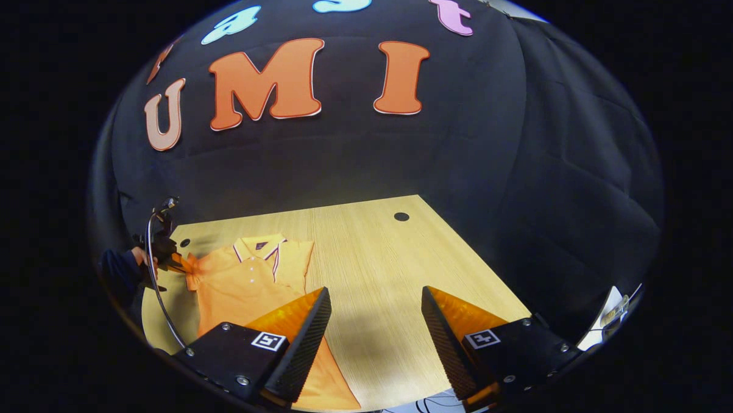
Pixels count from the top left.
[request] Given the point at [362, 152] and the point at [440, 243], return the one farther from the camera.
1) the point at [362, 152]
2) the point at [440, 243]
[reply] 1
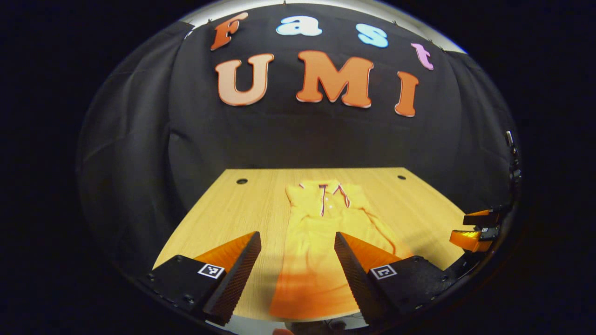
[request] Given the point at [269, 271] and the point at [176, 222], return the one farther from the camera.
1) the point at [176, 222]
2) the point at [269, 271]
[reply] 1
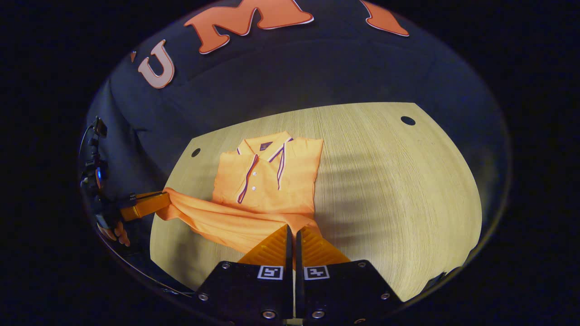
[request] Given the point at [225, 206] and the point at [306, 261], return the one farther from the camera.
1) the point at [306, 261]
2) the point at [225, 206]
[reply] 2
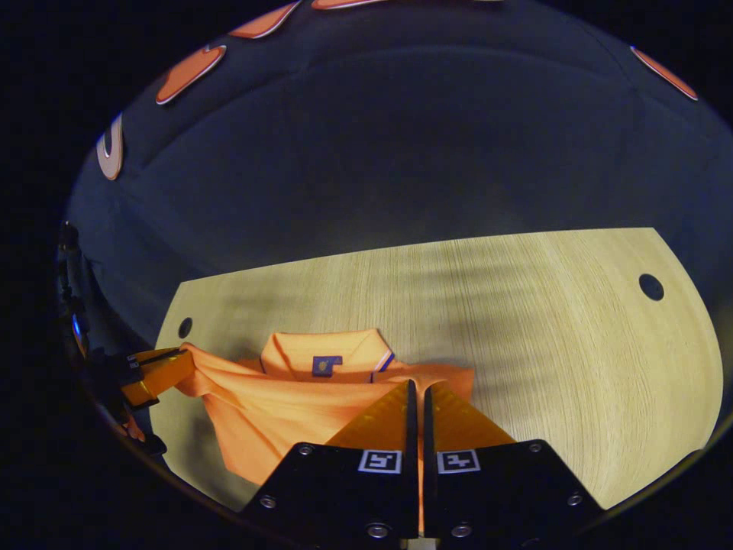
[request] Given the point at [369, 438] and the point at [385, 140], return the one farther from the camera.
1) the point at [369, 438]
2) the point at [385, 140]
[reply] 2
